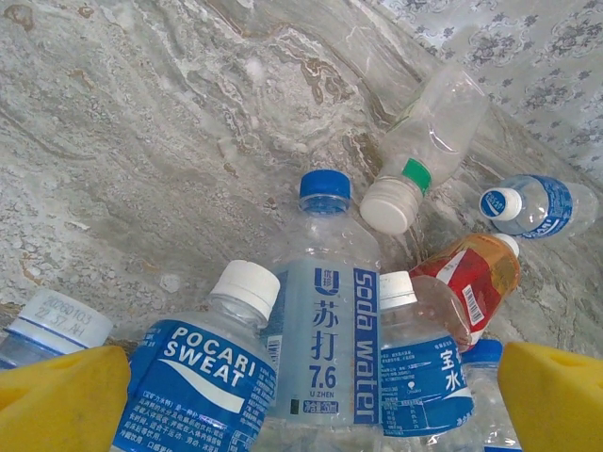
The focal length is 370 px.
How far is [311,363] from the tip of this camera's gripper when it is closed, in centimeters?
8.0

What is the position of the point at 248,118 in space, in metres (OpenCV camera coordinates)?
(-0.041, -0.076, 0.260)

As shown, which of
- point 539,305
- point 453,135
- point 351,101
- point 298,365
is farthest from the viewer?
point 539,305

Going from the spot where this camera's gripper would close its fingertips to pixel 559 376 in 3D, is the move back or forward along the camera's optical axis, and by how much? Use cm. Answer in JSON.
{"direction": "back", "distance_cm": 2.2}

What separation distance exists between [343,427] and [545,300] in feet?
1.12

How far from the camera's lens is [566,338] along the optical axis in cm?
39.9

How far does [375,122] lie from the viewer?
0.33m

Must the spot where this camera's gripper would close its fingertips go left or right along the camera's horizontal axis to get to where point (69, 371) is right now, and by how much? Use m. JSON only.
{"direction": "left", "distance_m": 0.050}

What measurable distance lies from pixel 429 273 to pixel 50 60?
0.26m

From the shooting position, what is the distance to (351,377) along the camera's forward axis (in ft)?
0.57

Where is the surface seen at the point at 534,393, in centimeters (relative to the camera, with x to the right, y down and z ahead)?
(4.9, 3.6, 7.8)

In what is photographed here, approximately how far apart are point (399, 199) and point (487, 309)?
95 millimetres

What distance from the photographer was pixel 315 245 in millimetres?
192

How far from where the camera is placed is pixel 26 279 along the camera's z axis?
6.53 inches

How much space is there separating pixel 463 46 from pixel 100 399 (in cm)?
51.1

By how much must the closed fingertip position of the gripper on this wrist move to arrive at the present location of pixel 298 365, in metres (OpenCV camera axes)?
(-0.005, 0.028, 0.075)

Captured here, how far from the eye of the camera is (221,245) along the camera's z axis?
8.70 inches

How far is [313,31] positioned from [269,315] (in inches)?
10.22

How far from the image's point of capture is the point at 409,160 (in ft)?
0.91

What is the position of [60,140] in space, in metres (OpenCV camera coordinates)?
(-0.128, -0.045, 0.191)

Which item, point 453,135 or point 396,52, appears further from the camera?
point 396,52

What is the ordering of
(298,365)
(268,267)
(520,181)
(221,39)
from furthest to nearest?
(520,181) → (221,39) → (268,267) → (298,365)

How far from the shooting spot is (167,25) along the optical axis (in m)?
0.25

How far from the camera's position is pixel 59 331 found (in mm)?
133

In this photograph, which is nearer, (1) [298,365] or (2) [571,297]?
(1) [298,365]

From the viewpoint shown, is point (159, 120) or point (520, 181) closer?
point (159, 120)

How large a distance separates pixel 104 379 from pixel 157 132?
0.557 feet
